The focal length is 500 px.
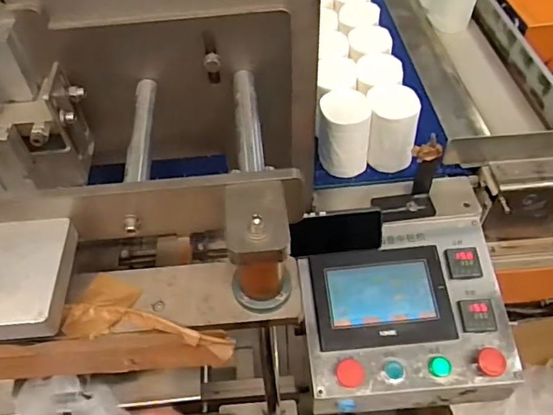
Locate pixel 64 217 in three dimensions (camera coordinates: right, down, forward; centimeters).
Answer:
(-19.2, 0.9, 44.5)

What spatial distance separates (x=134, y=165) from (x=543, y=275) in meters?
0.89

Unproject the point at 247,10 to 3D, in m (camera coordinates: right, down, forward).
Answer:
(-0.031, -0.209, 0.522)

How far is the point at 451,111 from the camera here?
1.02 meters

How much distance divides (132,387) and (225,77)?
46.1 centimetres

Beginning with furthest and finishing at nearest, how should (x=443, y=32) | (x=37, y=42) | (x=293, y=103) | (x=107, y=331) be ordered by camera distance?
(x=443, y=32)
(x=293, y=103)
(x=37, y=42)
(x=107, y=331)

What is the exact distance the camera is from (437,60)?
1.12 meters

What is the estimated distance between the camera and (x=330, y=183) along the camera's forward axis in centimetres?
90.8

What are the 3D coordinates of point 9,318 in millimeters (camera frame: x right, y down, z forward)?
(-204, 85, 376)

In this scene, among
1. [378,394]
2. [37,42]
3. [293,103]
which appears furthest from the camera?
[378,394]

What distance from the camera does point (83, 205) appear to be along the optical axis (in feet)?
1.47

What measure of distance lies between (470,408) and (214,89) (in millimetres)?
1244

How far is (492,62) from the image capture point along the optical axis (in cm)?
109.8

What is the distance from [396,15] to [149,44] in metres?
0.86

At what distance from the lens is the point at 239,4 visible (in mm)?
518

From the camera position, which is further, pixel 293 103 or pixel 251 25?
pixel 293 103

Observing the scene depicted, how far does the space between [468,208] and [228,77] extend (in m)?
0.49

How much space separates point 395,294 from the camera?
0.79m

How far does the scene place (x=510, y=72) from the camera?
3.481 feet

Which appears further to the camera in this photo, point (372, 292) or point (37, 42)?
point (372, 292)

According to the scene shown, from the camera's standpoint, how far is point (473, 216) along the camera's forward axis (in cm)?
84.3

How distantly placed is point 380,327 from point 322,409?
0.15 m

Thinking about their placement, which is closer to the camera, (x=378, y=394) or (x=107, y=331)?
(x=107, y=331)
